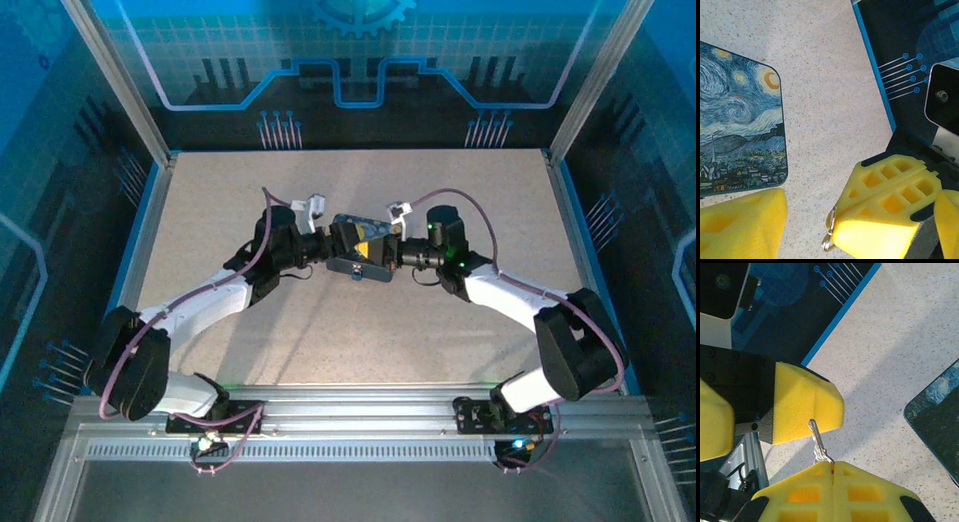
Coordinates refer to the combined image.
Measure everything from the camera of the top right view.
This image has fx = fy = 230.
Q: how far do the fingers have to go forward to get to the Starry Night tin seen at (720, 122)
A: 9.9 cm
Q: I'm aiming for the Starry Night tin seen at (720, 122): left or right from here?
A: Left
